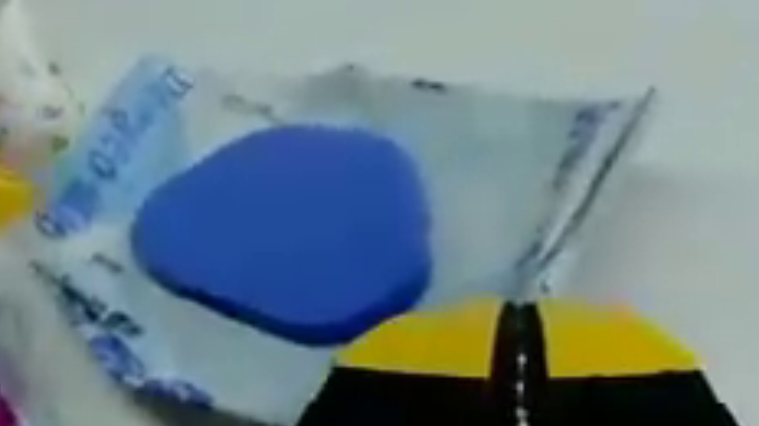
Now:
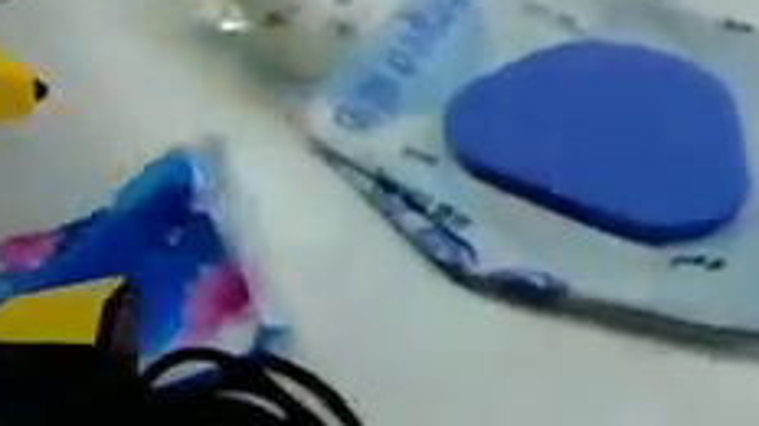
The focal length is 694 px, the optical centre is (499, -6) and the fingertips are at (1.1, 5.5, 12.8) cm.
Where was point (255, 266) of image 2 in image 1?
[17, 380]
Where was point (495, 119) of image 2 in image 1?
[175, 223]
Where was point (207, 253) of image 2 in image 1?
out of view
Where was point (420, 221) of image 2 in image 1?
[94, 330]
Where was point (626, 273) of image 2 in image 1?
[288, 375]
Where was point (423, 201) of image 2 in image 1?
[99, 310]
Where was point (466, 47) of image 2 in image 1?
[164, 146]
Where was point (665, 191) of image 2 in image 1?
[330, 280]
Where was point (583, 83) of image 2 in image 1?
[265, 174]
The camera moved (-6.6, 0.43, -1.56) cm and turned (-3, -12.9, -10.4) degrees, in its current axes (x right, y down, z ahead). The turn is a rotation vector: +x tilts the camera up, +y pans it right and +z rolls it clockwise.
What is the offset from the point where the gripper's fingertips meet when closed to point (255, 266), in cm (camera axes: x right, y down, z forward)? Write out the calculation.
Same point in image 1: (17, 380)
Lens distortion: too large to triangulate
Estimated depth ≈ 21.9 cm
Right of the camera ≈ -8.6 cm
Down from the camera ≈ 9.5 cm
Offset = (right, down, depth) - fingertips = (-8.6, 9.5, 21.9) - (1.1, 5.5, 12.8) = (-9.7, 4.0, 9.1) cm
Between the fingers? no
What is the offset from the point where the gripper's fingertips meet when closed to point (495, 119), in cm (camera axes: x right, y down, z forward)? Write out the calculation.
Same point in image 1: (175, 223)
Lens distortion: too large to triangulate
Estimated depth ≈ 24.1 cm
Right of the camera = (x - centre x) · depth / focal length = (495 - 499) · 24.1 / 694 = -0.1 cm
Down from the camera = (y - centre y) · depth / focal length = (119 - (-6)) · 24.1 / 694 = 4.3 cm
Offset = (right, down, depth) - fingertips = (-0.1, 4.3, 24.1) - (1.1, 5.5, 12.8) = (-1.2, -1.2, 11.3) cm
Between the fingers? no
